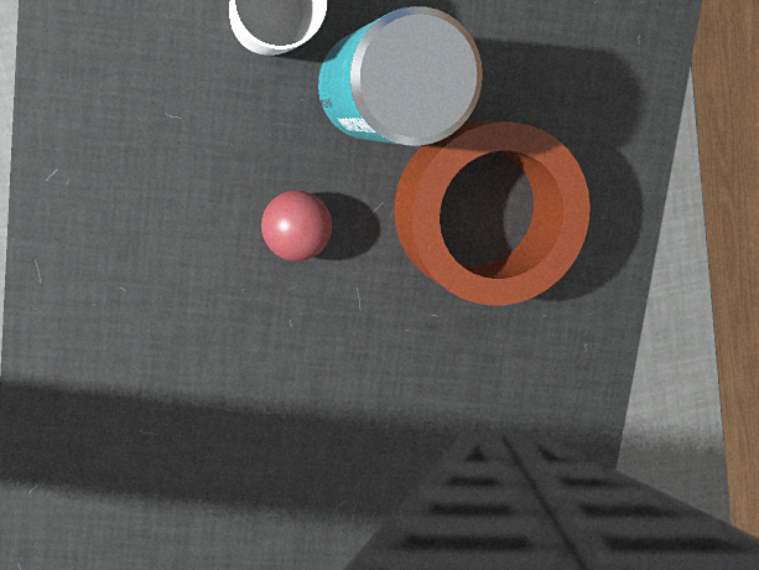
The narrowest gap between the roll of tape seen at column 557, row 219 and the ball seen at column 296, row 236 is 1.7 inches.
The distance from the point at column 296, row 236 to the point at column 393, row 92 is 4.7 inches.
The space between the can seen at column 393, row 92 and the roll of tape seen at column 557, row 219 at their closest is 0.7 inches.
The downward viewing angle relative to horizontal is 74 deg.
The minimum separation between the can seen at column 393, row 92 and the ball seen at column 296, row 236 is 1.7 inches.
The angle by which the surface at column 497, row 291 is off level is 0 deg.
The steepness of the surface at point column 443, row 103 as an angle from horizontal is 0 deg.
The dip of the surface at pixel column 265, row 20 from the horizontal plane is 0 deg.
